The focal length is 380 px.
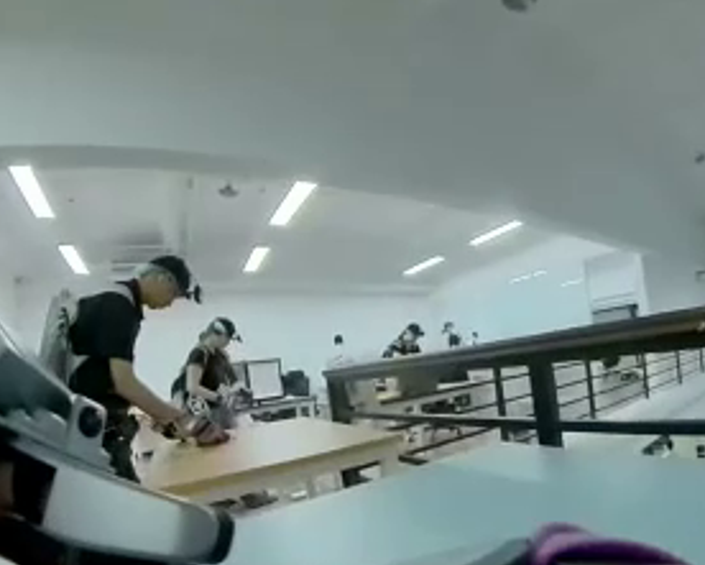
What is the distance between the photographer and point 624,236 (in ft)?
11.753

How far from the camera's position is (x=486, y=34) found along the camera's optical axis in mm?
2702

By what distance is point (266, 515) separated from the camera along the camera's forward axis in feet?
2.153

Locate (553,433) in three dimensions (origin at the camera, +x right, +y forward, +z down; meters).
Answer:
(0.472, 0.813, 0.377)

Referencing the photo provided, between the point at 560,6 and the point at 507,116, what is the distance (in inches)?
37.64

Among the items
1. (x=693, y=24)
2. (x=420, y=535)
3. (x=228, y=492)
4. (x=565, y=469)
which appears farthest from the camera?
(x=693, y=24)

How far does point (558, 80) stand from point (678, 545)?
3.642m

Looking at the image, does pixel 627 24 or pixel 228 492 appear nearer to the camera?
pixel 228 492

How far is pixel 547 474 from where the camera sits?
556 mm

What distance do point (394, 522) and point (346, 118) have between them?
2.507 meters

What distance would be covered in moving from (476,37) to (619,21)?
3.642 ft

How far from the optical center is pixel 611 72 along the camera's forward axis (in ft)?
8.692

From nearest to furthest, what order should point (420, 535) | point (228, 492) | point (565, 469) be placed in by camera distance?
1. point (420, 535)
2. point (565, 469)
3. point (228, 492)

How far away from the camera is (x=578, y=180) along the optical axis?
3.243 m

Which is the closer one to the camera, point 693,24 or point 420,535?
point 420,535

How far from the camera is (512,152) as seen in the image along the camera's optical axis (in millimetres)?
2992

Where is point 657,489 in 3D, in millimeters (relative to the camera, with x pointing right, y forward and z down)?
(401, 365, 293)

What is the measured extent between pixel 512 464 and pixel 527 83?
3.285 metres

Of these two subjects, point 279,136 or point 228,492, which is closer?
point 228,492

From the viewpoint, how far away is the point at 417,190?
2767mm

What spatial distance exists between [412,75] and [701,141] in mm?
3146

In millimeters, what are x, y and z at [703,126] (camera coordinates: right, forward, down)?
(3286, 2716, -1820)

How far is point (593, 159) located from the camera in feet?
10.752
